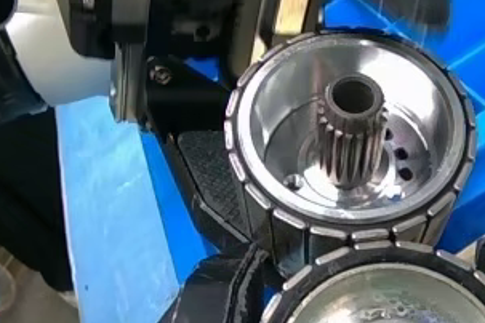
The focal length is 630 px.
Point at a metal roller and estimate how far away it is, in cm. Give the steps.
Pixel: (349, 135)
Edge pixels: (233, 169), (472, 117)
Apparent size = sqrt((472 - 233)^2 + (169 - 117)^2) = 245 px
Real size ≈ 3.5 cm
Distance from the camera = focal length * real size / apparent size = 630 * 3.5 / 245 = 9.0 cm
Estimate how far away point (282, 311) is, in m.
0.079
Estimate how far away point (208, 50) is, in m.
0.145
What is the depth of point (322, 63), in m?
0.097
